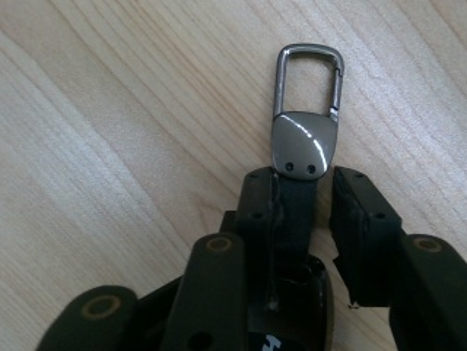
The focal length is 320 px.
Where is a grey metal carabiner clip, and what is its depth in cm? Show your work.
Location: (304, 132)
Endpoints: (274, 108), (338, 115)
Apparent size = sqrt((338 - 274)**2 + (115 - 108)**2) = 64 px
Actual size ~ 2.0 cm
Distance from the camera = focal length * actual size / apparent size = 320 * 2.0 / 64 = 10.0 cm
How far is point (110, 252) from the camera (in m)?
0.11
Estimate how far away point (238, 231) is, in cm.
6.9
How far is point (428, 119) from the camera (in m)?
0.11
